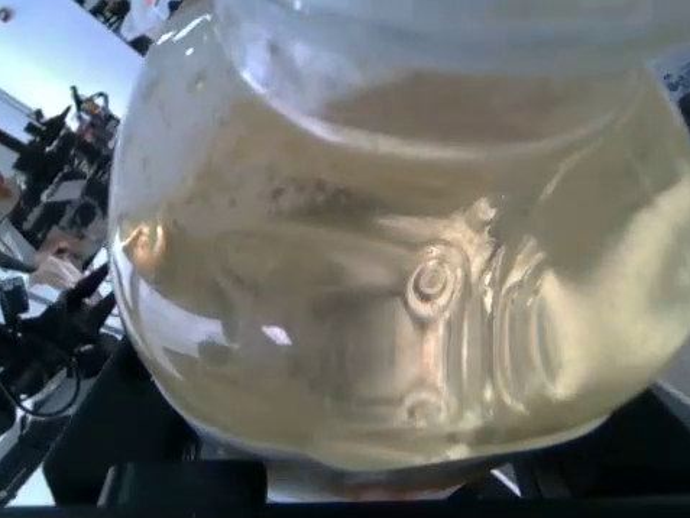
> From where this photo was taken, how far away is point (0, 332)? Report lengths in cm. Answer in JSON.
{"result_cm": 60.1}
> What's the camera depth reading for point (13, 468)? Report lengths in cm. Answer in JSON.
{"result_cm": 65.3}
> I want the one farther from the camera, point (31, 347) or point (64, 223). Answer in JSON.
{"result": "point (64, 223)"}
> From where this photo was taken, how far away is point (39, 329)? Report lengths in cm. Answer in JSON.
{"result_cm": 62.4}
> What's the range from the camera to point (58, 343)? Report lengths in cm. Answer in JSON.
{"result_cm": 63.1}
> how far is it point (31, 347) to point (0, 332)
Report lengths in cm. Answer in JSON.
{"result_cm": 4.4}
